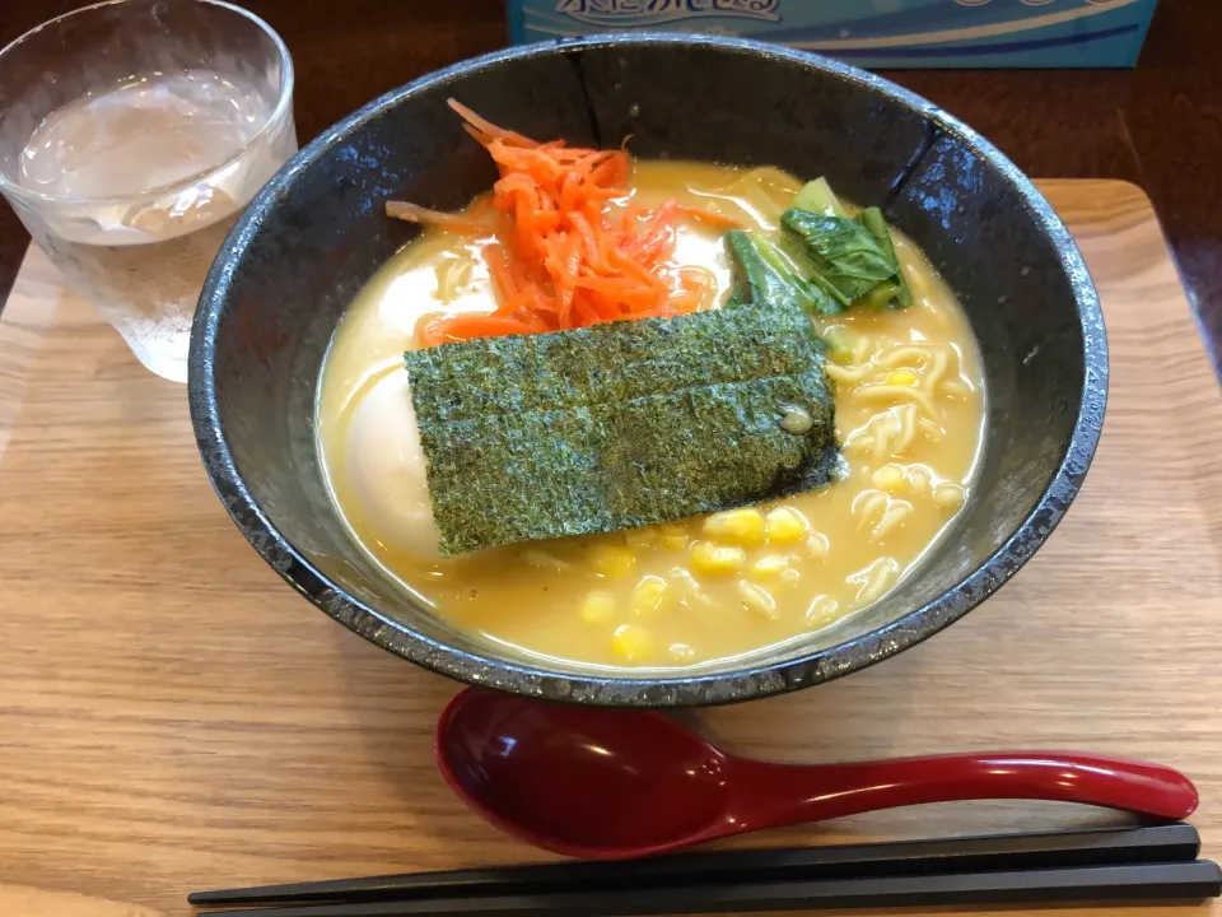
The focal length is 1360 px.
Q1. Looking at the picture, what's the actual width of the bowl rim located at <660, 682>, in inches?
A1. ~7.4in

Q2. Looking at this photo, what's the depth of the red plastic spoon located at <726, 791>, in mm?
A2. ~309mm

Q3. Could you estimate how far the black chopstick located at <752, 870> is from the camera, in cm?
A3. ~30.3cm

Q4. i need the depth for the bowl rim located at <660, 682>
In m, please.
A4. ~0.266m

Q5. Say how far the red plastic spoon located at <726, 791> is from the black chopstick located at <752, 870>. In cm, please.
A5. ~1.8cm

